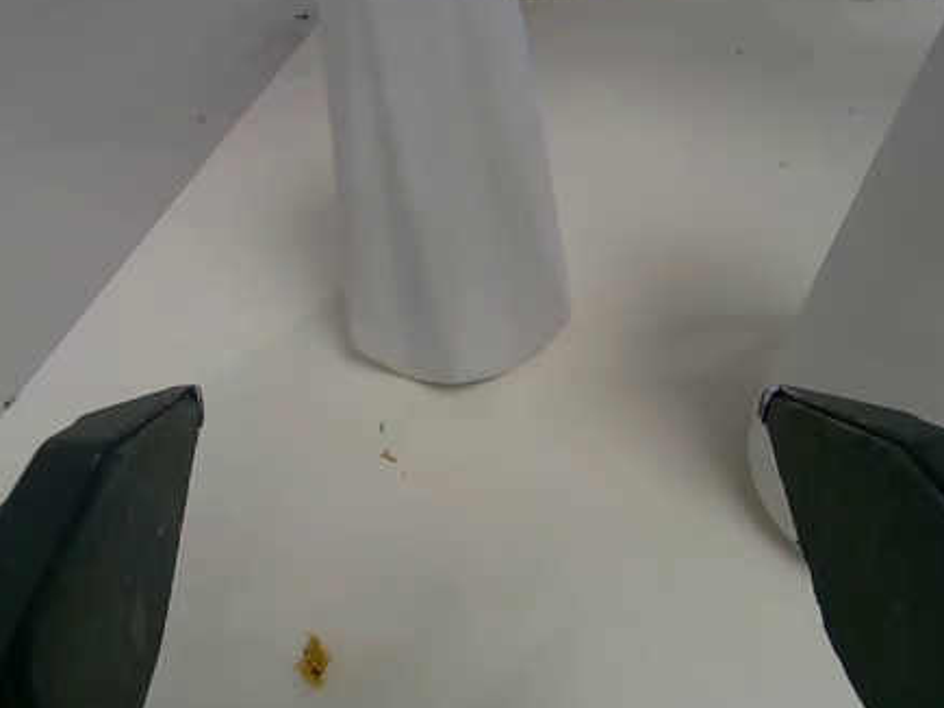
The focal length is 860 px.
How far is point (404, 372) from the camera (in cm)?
29.3
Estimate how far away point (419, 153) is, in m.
0.235
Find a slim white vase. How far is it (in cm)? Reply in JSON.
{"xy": [448, 209], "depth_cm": 24.8}
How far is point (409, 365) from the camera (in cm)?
29.0
